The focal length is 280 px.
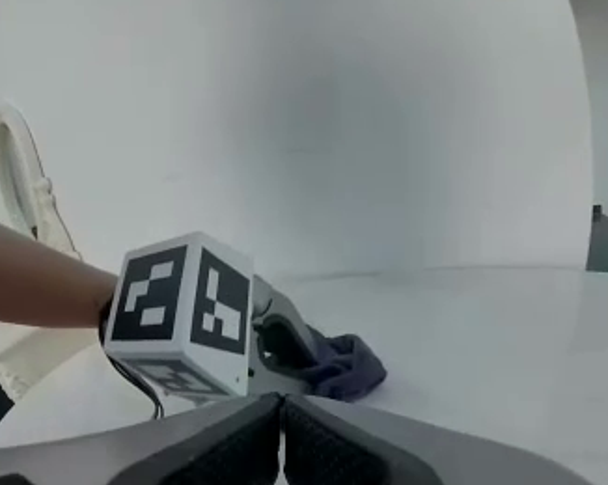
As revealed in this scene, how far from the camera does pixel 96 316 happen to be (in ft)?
0.57

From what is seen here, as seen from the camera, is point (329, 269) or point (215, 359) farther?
point (329, 269)

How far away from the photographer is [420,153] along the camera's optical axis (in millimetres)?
418

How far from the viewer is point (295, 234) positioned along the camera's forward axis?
1.752ft

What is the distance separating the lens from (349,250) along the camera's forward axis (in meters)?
0.51

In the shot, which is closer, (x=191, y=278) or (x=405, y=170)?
(x=191, y=278)

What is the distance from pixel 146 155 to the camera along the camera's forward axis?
23.43 inches

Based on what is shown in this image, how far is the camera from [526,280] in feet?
1.21

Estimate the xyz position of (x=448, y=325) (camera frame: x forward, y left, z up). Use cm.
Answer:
(32.9, -18.5, -10.3)

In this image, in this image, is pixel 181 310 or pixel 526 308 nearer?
pixel 181 310

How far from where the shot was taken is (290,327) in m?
0.23

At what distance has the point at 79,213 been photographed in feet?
2.51

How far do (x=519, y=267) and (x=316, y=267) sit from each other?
14.22 inches

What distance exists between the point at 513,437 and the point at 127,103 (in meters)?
0.86

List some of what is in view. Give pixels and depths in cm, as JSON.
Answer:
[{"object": "cloth", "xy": [345, 372], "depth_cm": 24.4}]

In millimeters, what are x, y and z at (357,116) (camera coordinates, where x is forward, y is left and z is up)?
(431, -86, 202)

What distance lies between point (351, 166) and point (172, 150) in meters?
0.39

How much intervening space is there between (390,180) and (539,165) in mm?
236
